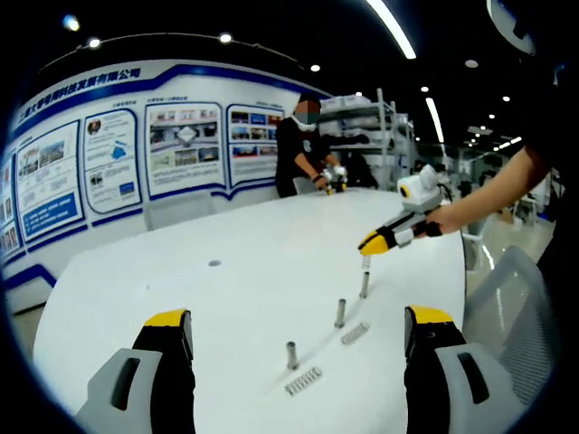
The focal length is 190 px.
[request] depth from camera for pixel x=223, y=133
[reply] 6.7 feet
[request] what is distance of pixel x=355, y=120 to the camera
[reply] 10.1 feet
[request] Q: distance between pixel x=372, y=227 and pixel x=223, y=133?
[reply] 6.8 feet
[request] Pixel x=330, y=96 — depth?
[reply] 10.8 feet
